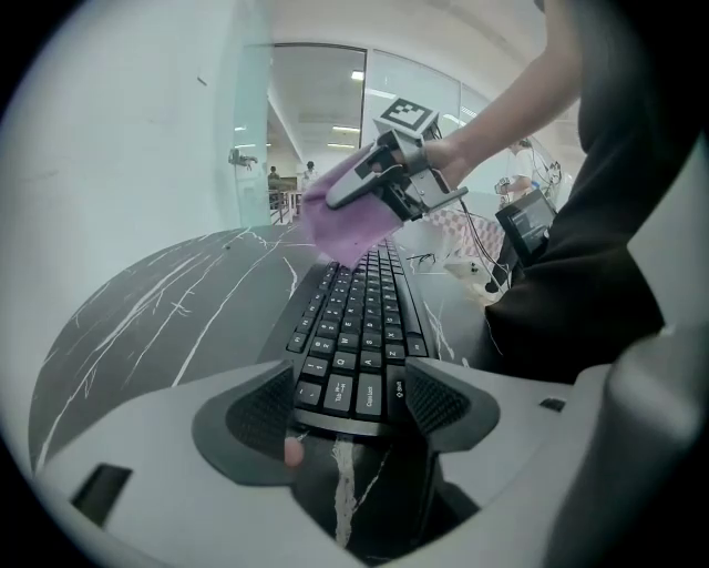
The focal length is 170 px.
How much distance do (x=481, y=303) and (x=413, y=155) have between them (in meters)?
0.23

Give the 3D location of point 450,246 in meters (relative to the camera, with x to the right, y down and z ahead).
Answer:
(0.874, -0.325, 1.378)

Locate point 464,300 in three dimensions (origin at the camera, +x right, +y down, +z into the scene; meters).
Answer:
(0.169, 0.027, 0.227)

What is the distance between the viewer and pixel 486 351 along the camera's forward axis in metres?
0.14

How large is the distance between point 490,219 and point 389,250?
4.854ft

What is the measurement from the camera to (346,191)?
0.20 metres

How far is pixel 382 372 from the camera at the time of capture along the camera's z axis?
110 mm

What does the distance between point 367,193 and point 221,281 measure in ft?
0.85

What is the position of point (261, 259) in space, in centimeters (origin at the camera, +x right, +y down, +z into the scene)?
(-18.0, -4.6, 30.1)

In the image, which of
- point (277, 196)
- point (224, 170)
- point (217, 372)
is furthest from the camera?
point (277, 196)

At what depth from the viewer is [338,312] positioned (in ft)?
0.51

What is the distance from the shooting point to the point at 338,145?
345.5cm

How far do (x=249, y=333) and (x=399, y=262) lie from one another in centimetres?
24.1

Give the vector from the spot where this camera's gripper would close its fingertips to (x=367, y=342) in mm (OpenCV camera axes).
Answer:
(2, -6, 18)

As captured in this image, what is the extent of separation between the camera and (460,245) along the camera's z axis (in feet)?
4.14

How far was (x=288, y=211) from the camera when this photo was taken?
374.6 cm

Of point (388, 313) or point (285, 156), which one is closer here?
point (388, 313)

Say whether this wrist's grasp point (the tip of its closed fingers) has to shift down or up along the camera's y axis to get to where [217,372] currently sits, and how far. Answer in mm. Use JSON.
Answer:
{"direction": "down", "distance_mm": 23}

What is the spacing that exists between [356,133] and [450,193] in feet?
15.38

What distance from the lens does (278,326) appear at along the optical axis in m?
0.14

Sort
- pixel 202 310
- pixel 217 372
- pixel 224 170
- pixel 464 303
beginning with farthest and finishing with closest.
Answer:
1. pixel 224 170
2. pixel 464 303
3. pixel 202 310
4. pixel 217 372

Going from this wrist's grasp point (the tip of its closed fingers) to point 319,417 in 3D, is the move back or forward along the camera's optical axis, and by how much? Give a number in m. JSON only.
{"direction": "back", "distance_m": 0.033}

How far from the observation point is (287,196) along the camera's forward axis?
141.77 inches

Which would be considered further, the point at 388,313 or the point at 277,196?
the point at 277,196

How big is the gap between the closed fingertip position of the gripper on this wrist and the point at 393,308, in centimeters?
7.1

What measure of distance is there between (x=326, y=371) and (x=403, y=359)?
57mm

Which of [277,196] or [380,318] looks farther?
[277,196]
